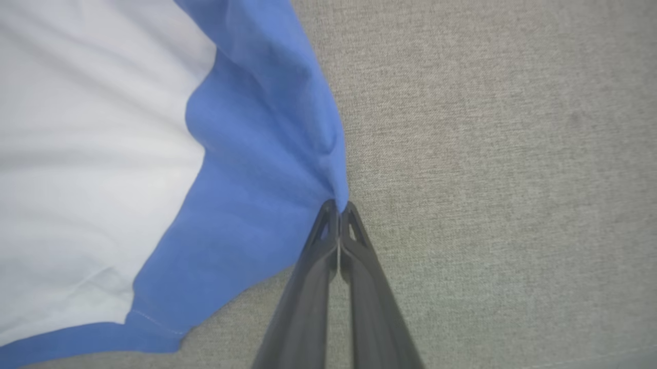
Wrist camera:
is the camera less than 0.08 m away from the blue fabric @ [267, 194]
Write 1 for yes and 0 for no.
0
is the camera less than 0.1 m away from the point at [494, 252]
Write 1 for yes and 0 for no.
0
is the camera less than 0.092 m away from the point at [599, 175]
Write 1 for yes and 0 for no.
0
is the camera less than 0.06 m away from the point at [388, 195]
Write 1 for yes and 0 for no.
0
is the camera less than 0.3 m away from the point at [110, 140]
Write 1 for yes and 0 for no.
1
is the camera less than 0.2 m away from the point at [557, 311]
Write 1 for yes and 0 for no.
1
